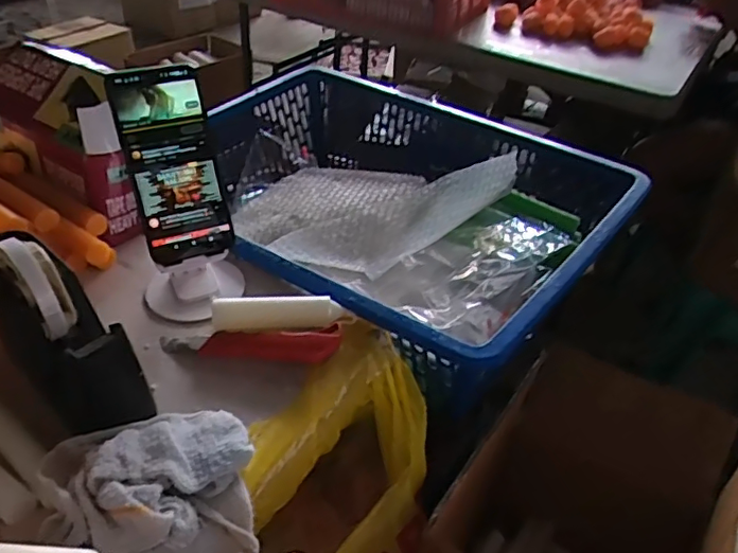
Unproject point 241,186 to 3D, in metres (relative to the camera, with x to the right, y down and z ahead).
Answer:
(-0.200, -0.140, 0.923)

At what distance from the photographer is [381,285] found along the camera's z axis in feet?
2.304

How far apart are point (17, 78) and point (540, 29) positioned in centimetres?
107.6

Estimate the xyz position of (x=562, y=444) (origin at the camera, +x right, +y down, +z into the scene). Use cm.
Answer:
(30.6, 26.6, 93.0)

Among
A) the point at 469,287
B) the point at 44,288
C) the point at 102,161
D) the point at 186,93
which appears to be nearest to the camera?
the point at 44,288

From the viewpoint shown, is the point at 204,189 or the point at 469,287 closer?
the point at 204,189

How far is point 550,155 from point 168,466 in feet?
2.077

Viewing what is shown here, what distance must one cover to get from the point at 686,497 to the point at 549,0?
1.117 meters

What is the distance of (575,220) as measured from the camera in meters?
0.786

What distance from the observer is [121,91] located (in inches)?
19.01

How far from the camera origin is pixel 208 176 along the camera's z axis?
1.717 feet

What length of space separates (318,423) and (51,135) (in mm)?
421

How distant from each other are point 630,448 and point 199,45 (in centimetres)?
225.8

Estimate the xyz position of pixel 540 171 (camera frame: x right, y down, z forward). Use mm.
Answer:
(240, -148, 827)

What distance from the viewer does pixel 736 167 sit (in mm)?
1087

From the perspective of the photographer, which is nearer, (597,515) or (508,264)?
(508,264)

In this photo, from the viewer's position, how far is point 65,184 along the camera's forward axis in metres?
0.630

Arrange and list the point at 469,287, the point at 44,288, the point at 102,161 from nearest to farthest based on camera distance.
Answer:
the point at 44,288, the point at 102,161, the point at 469,287

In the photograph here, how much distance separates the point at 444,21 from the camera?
49.99 inches

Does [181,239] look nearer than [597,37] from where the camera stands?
Yes

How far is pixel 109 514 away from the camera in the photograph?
1.232 feet

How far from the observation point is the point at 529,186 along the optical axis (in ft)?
2.781

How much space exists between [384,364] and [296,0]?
113.0 cm
